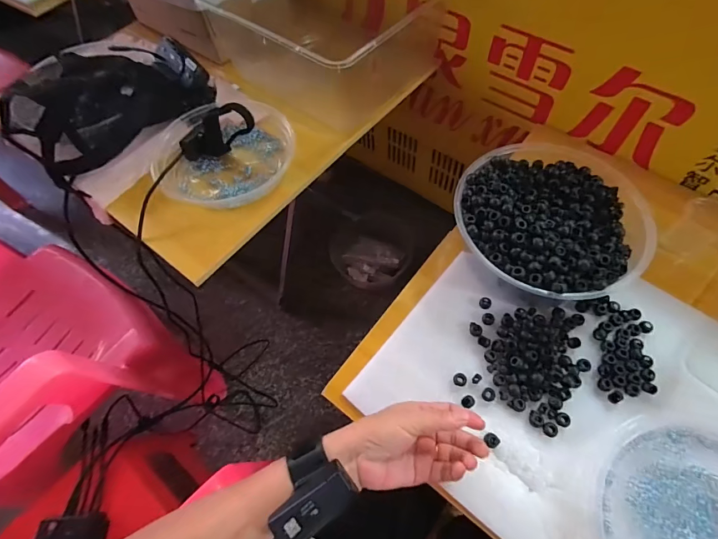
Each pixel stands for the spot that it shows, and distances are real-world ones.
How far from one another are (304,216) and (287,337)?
0.412 meters

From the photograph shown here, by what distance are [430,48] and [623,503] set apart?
78.1 cm

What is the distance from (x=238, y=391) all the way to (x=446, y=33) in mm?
1072

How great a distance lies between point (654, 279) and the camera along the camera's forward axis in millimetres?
565

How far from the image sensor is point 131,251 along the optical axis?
6.012 feet

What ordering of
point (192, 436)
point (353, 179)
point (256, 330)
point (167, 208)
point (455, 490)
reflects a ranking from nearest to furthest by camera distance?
point (455, 490), point (167, 208), point (192, 436), point (256, 330), point (353, 179)

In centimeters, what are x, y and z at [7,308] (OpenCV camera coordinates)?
(-106.5, 11.7, 119.1)

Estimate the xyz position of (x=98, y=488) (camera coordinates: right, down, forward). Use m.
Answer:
(-0.509, 0.429, 0.764)

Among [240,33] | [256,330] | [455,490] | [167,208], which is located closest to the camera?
[455,490]

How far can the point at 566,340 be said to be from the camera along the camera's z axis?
0.485m

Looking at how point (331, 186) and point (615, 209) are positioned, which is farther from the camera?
point (331, 186)

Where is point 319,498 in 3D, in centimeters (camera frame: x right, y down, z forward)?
(-3.3, 19.4, 32.0)

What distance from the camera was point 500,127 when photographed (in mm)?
796

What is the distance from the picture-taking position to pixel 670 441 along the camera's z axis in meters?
0.421

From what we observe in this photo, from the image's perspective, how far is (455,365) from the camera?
0.486m

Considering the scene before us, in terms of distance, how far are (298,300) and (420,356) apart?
80.8 centimetres

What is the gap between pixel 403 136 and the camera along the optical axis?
3.951 ft

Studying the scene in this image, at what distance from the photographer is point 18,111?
30.06 inches

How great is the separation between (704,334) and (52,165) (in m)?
1.153

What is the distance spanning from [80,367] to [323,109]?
586 millimetres

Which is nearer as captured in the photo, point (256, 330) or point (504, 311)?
point (504, 311)

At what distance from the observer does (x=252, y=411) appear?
1.107 metres

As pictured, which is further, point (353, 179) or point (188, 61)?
point (353, 179)
